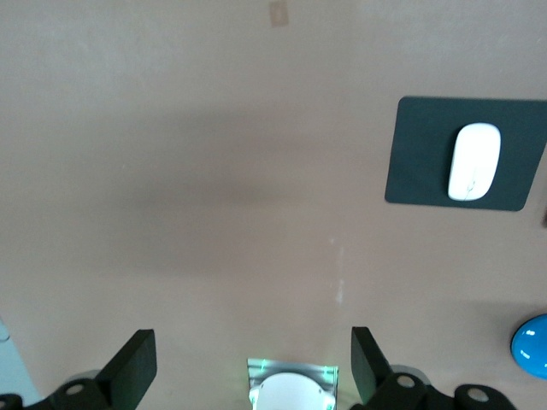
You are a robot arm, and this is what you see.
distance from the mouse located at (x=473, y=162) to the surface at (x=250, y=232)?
About 14.3in apart.
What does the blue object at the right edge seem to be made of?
It seems to be made of a smooth, glossy material, such as plastic.
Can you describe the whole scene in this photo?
A mostly bare, beige-grey surface is seen from above, with a white computer mouse resting on a dark pad at the upper right. A shiny blue rounded object is partly visible at the right edge, and a light blue item pokes in at the lower left. Black gripper fingers reach in from the bottom, with a white, rounded object between them near the bottom edge.
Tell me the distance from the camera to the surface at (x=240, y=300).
Its depth is about 25.8in.
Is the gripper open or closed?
Open
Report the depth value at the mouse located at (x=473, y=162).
It's 18.6in away.
